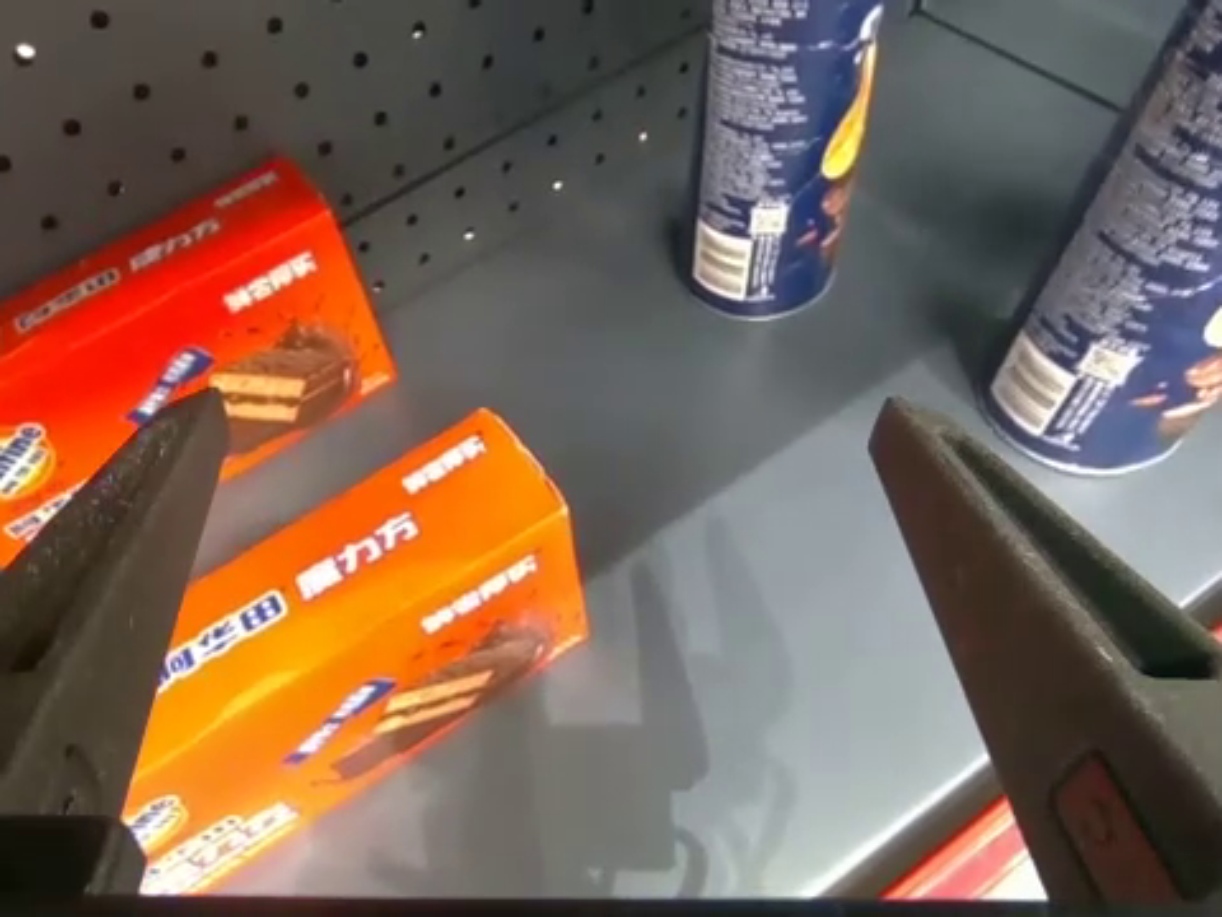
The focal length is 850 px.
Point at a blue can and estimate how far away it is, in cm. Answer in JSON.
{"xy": [793, 47], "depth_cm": 25.4}
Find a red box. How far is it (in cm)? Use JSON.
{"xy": [220, 304], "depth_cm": 29.5}
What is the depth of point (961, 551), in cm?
10.3
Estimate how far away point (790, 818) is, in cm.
25.9
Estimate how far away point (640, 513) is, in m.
0.323
